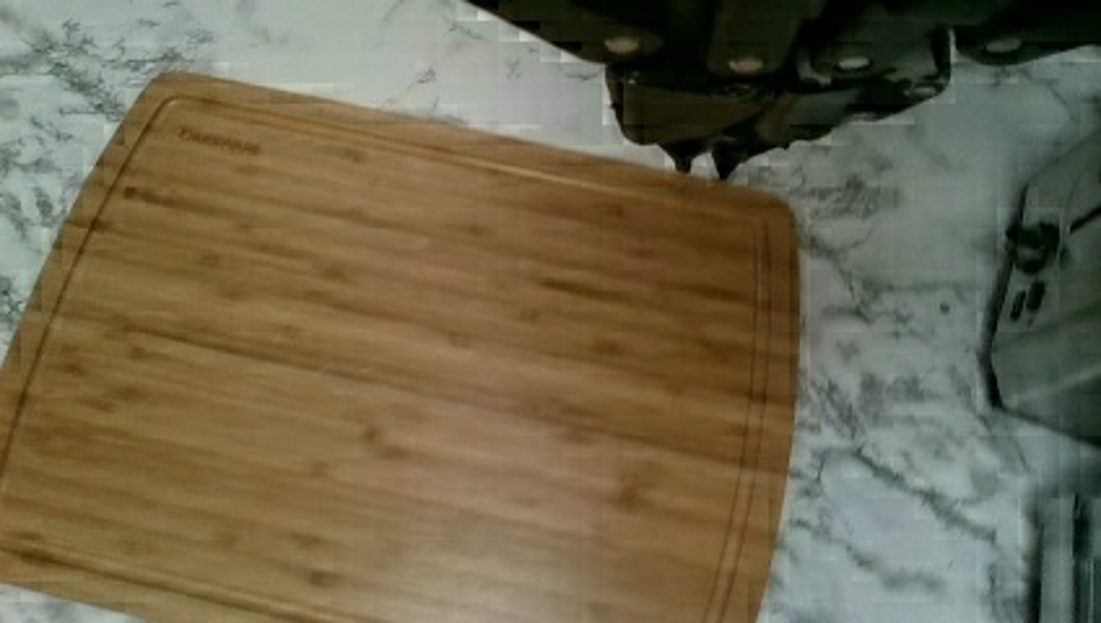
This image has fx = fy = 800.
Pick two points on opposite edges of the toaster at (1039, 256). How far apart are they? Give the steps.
Real span ≈ 15.0 cm
Opposite edges: (1039, 167), (1039, 424)
Apparent span = 424 - 167 = 257 px
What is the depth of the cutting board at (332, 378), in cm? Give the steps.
Real span ≈ 41.9 cm
Opposite edges: (25, 318), (784, 468)
Apparent span = √((784 - 25)² + (468 - 318)²) = 774 px
Depth = focal length · real span / apparent span = 800 · 41.9 / 774 = 43.3 cm
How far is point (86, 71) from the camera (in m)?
0.51
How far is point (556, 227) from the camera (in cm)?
46.2
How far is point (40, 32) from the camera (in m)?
0.51
